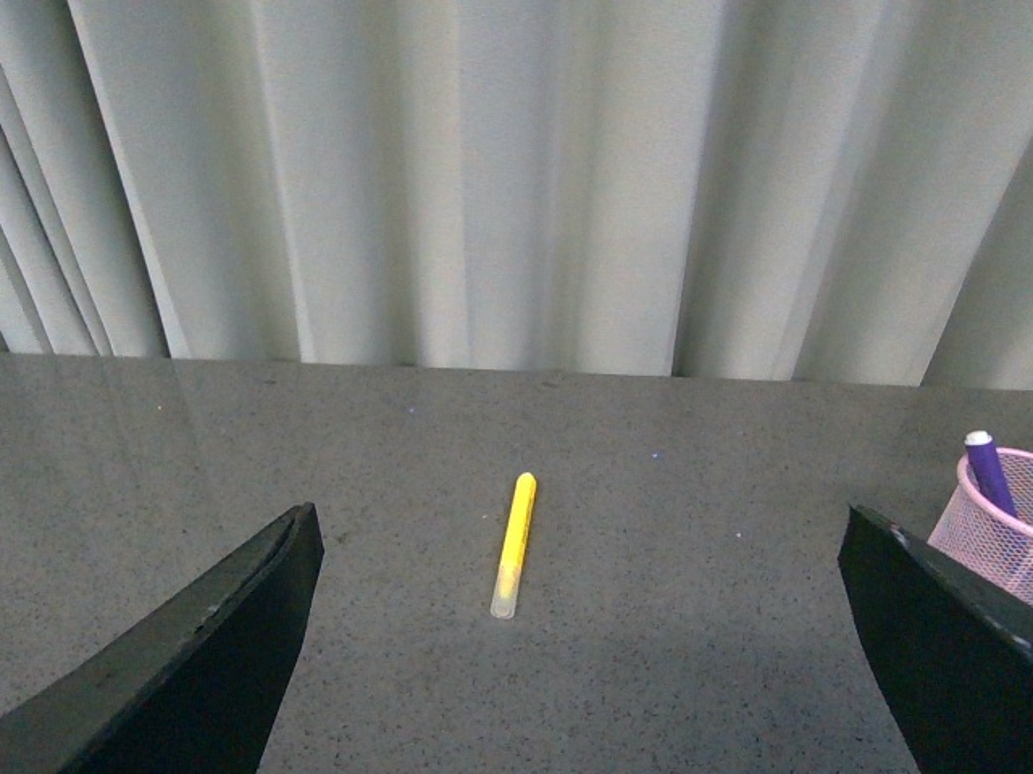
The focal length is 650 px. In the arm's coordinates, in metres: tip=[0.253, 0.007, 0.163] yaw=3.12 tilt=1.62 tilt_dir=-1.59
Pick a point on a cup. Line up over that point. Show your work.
Cup: pixel (996, 542)
Spot straight below the gripper: below the image
Error right in the image ≈ 0.280 m
Error up in the image ≈ 0.216 m
Image right, in the arm's axes = (cos(yaw), sin(yaw)) = (cos(3.12), sin(3.12)) = (-1.000, 0.022)
Image up, in the arm's axes = (-sin(yaw), cos(yaw)) = (-0.022, -1.000)
Move = error right × image right + error up × image up = 0.280 × (-1.000, 0.022) + 0.216 × (-0.022, -1.000) = (-0.285, -0.210) m
Goal = tip + move = (0.253, 0.007) + (-0.285, -0.210) = (-0.032, -0.203) m
Distance to move = √((-0.285)² + (-0.210)²) = 0.354 m
Lined up before the move (within 0.02 m)? 0.354 ≥ 0.02, so no
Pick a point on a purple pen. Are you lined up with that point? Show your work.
Purple pen: pixel (986, 471)
Spot straight below the gripper: below the image
Error right in the image ≈ 0.288 m
Error up in the image ≈ 0.251 m
Image right, in the arm's axes = (cos(yaw), sin(yaw)) = (cos(3.12), sin(3.12)) = (-1.000, 0.022)
Image up, in the arm's axes = (-sin(yaw), cos(yaw)) = (-0.022, -1.000)
Move = error right × image right + error up × image up = 0.288 × (-1.000, 0.022) + 0.251 × (-0.022, -1.000) = (-0.294, -0.245) m
Goal = tip + move = (0.253, 0.007) + (-0.294, -0.245) = (-0.041, -0.238) m
Distance to move = √((-0.294)² + (-0.245)²) = 0.383 m
Lined up (within 0.02 m)? 0.383 ≥ 0.02, so no
